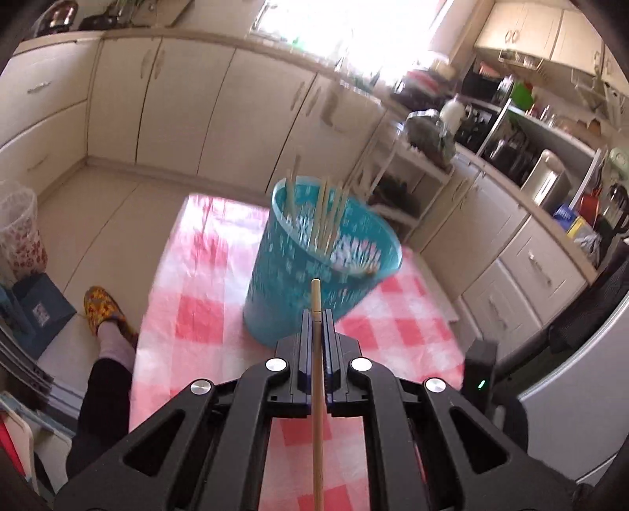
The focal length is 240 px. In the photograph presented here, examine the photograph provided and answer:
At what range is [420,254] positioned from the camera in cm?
112.9

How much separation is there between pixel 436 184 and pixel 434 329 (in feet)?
2.972

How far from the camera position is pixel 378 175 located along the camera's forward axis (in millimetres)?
950

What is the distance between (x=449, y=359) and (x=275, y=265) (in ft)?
1.223

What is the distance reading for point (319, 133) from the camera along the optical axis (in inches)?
40.05

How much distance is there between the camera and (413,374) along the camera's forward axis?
0.311 m

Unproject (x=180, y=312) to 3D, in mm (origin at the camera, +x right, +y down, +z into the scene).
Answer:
(-148, 64, 238)

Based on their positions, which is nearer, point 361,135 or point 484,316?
point 484,316

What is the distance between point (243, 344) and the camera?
25.0 centimetres

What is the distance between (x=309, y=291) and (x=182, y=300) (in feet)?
0.536

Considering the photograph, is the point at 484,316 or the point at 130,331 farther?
the point at 484,316

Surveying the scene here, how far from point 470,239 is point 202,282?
993mm

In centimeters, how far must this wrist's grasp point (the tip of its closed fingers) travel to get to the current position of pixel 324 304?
6.1

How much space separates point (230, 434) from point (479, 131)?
1.529m

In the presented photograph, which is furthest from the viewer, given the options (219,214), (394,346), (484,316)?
(484,316)

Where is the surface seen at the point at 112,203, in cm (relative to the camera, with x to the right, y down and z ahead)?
(-91.0, -23.5, 80.1)

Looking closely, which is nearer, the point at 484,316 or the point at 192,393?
the point at 192,393

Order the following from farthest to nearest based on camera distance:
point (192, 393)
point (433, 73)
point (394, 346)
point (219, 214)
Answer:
point (433, 73) → point (219, 214) → point (394, 346) → point (192, 393)

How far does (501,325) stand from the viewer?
2.122 feet

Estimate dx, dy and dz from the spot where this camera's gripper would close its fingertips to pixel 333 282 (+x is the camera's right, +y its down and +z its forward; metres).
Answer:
(0.015, -0.015, 0.041)

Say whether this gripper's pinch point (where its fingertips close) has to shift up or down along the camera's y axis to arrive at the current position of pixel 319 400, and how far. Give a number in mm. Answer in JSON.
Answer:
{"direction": "down", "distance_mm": 39}

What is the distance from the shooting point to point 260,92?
0.852 meters

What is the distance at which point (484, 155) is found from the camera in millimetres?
983

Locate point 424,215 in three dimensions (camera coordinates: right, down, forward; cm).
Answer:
(57.3, -20.2, 113.6)

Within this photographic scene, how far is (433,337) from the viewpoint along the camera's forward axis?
1.281ft

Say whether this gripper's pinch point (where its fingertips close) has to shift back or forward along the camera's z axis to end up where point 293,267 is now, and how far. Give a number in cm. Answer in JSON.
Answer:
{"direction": "forward", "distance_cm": 4.8}

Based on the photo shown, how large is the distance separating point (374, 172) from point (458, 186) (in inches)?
16.29
